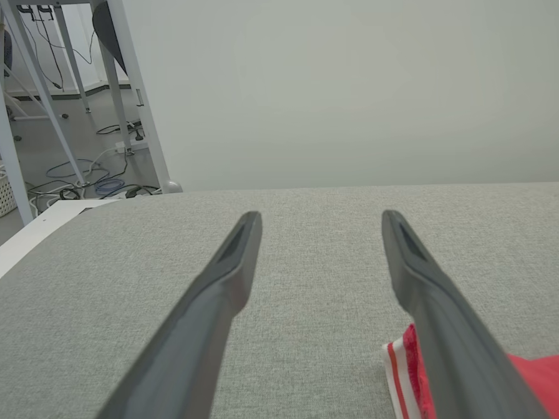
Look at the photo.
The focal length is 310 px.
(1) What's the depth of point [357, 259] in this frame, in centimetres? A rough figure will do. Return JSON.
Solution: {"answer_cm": 30}
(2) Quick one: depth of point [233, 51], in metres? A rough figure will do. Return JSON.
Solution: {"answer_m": 0.57}
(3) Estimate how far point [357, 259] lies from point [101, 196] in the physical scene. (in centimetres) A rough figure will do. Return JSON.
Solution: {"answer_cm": 125}
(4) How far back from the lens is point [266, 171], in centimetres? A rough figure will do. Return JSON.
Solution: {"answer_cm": 71}
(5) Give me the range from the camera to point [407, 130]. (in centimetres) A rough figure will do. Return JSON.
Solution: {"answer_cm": 61}
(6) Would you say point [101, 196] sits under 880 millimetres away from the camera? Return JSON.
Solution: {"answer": false}
